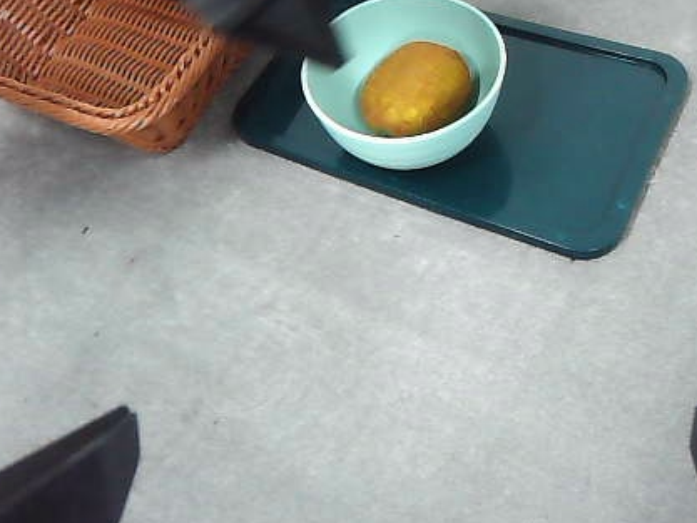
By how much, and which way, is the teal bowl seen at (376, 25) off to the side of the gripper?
left: 0.9 inches

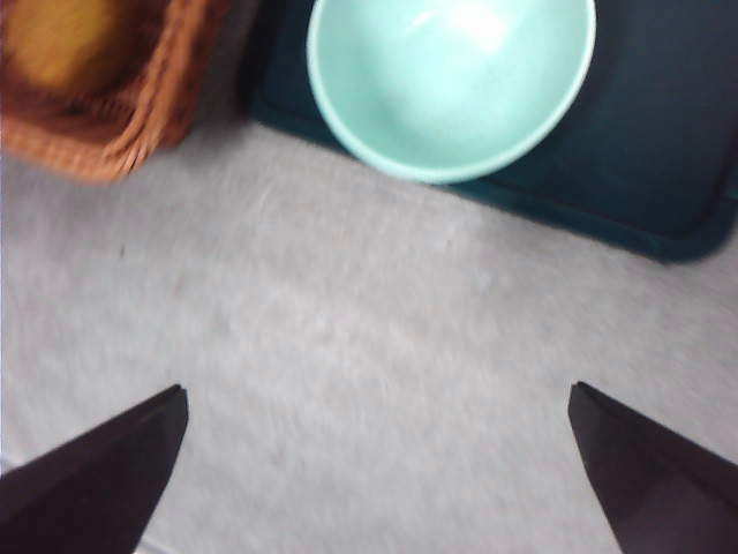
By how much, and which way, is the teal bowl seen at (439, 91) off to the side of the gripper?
right: 1.2 inches

